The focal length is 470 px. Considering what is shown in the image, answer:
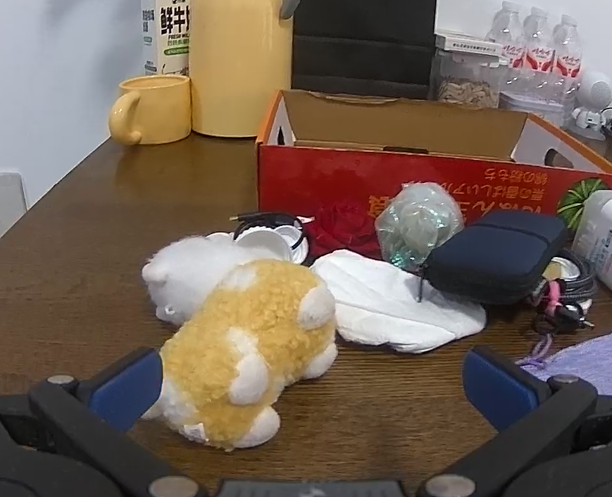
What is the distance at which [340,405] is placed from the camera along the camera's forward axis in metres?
0.23

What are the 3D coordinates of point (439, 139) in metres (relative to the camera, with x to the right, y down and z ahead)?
(0.170, -0.138, 0.575)

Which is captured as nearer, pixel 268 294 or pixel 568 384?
pixel 568 384

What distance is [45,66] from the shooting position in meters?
0.79

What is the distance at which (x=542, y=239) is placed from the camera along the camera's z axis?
0.29 metres

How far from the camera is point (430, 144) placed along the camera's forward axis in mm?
579

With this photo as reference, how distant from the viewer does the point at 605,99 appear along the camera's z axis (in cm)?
74.5

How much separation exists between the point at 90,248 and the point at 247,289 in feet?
0.65

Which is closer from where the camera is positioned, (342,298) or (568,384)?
(568,384)

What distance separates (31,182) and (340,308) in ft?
3.00

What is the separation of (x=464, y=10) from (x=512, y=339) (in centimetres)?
69.9

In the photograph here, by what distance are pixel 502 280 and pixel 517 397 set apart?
16.7 cm

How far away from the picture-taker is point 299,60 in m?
0.69

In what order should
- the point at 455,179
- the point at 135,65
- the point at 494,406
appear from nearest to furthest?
the point at 494,406 → the point at 455,179 → the point at 135,65

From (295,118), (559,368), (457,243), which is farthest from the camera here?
(295,118)

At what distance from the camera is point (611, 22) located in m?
0.73

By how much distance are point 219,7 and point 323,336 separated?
1.528 ft

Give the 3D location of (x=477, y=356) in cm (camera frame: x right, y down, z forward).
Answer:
(4.9, 3.1, 12.8)

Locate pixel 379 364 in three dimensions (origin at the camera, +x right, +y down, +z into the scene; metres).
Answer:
(0.041, 0.065, 0.255)

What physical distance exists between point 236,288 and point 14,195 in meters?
0.95

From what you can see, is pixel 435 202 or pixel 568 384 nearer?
pixel 568 384

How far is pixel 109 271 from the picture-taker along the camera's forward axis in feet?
1.06

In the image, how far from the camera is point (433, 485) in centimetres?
6.1
